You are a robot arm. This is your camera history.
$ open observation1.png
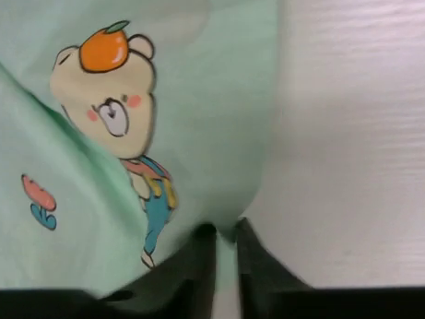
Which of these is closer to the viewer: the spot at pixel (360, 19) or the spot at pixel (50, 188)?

spot at pixel (360, 19)

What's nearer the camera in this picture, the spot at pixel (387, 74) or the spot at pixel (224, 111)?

spot at pixel (387, 74)

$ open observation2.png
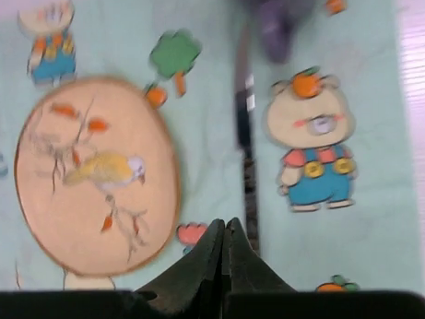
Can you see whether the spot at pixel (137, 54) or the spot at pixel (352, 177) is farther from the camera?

spot at pixel (137, 54)

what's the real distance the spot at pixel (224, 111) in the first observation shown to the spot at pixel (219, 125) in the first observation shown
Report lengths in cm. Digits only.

0.8

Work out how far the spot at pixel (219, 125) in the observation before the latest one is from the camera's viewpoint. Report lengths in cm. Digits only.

19.5

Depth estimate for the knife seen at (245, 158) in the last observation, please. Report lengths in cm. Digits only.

33.2

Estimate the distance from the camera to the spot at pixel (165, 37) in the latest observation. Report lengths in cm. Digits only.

36.4

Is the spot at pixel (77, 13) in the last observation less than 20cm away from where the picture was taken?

No.

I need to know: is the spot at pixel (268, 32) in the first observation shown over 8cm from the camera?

Yes.

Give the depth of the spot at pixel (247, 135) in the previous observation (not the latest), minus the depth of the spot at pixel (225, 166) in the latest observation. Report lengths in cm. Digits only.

-14.4

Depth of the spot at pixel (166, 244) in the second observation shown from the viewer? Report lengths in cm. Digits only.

36.4

